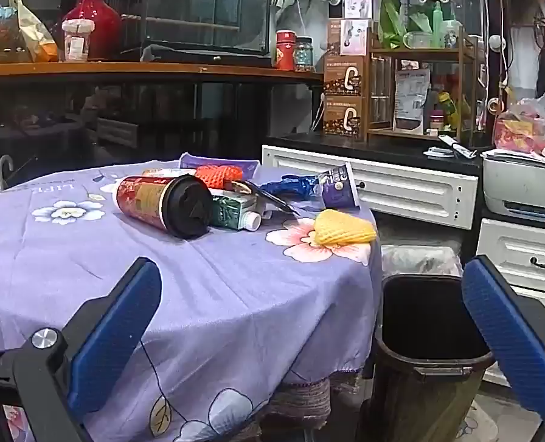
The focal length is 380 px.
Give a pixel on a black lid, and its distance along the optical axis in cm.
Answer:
(190,209), 50.3 cm

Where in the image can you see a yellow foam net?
(344, 227)

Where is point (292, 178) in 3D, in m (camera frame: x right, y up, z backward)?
(0.038, 0.080, -0.704)

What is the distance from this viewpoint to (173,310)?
352 mm

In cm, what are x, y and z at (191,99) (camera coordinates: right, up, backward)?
(-56.9, 81.0, -242.5)

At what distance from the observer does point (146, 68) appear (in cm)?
97.1

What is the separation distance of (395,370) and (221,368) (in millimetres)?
300

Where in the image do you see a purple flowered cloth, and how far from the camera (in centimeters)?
[189,294], 38.1 centimeters

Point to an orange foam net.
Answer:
(219,174)

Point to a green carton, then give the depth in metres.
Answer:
[234, 211], 0.543 metres

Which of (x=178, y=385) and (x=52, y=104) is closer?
(x=178, y=385)

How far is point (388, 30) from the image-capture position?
110.1 centimetres

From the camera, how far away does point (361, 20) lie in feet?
4.08

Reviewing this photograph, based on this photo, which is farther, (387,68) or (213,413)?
(387,68)

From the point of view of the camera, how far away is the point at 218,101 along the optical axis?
1981mm

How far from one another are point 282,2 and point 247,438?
5.793 feet

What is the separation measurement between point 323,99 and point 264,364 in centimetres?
128.1

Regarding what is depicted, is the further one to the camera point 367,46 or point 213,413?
point 367,46

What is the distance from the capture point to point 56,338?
7.7 cm

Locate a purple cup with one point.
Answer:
(340, 186)

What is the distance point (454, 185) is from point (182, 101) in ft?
6.52

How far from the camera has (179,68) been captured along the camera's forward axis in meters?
1.06

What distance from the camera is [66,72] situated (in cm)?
80.8
